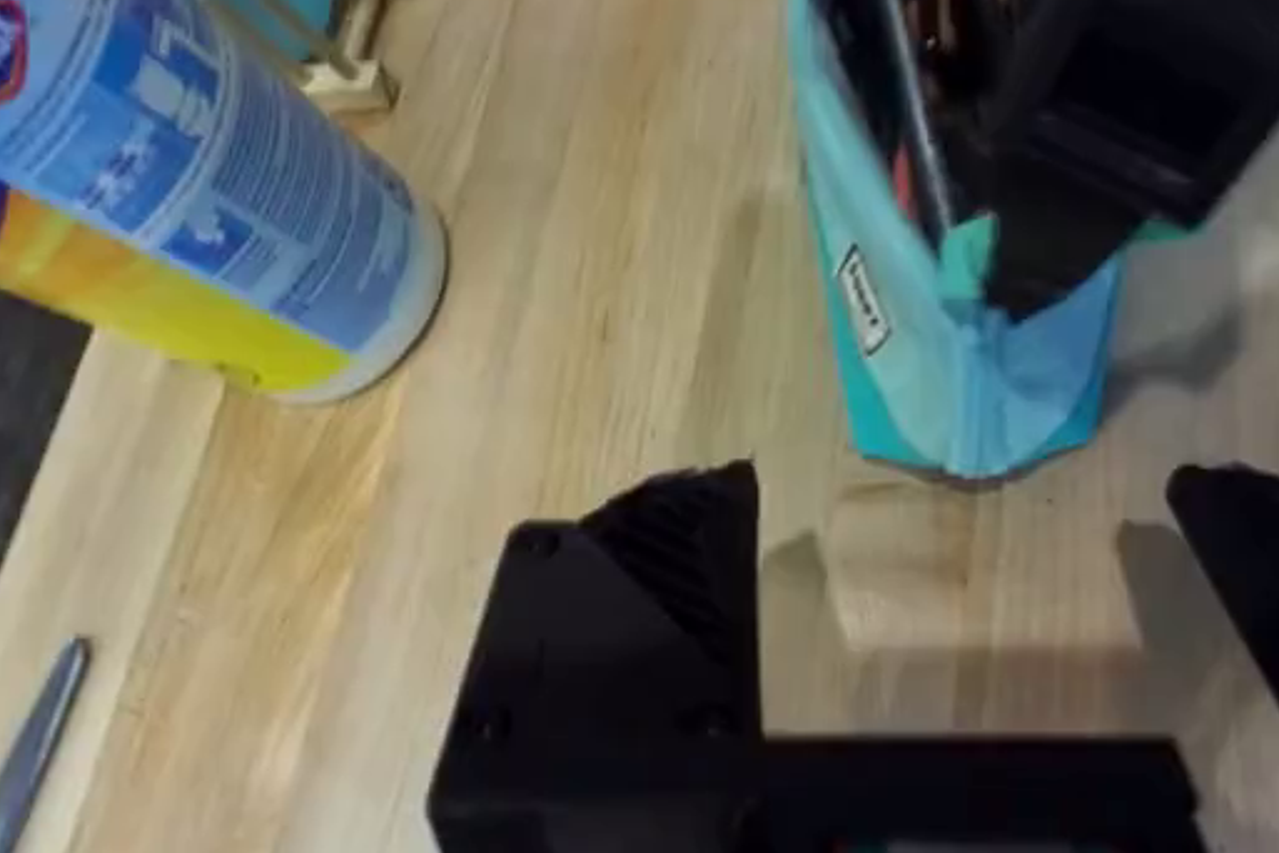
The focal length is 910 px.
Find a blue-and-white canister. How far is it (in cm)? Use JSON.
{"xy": [183, 173], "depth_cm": 26.0}
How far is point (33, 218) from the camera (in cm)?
24.1
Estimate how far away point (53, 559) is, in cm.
38.6
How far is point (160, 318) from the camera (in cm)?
29.3
